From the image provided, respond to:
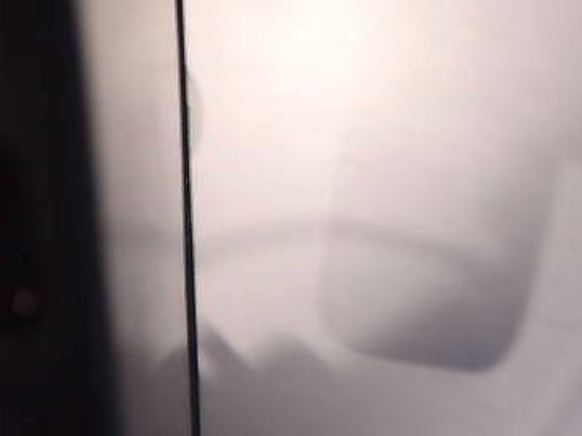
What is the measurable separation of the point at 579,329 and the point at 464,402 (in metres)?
0.034

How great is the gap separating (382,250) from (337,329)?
27 mm

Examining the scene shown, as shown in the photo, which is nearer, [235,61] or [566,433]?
[566,433]

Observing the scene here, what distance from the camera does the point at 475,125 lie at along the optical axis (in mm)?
178

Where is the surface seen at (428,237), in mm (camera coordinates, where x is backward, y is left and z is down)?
(-188, -34, 5)

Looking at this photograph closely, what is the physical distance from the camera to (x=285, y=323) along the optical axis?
0.711ft

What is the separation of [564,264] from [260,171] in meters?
0.085

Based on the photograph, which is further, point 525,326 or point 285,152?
point 285,152

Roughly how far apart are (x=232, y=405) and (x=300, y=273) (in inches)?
2.00

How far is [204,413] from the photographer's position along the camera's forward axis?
0.786ft

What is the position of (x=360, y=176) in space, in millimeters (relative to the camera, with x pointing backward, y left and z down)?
(-197, -18, -11)

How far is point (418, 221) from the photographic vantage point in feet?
0.620

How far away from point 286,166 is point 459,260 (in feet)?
0.180

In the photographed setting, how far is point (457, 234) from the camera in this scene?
0.602 feet

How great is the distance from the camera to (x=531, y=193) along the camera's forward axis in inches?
6.80

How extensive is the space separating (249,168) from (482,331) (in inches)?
3.11

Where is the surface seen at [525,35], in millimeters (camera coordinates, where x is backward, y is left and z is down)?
(-169, -52, -41)

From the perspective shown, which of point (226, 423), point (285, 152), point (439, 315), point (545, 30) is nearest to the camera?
point (545, 30)

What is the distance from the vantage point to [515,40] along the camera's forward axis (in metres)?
0.171

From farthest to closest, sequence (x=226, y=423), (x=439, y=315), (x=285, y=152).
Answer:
1. (x=226, y=423)
2. (x=285, y=152)
3. (x=439, y=315)

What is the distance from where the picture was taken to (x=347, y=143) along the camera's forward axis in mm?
198

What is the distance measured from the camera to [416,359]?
0.193 m

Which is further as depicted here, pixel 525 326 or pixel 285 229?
pixel 285 229
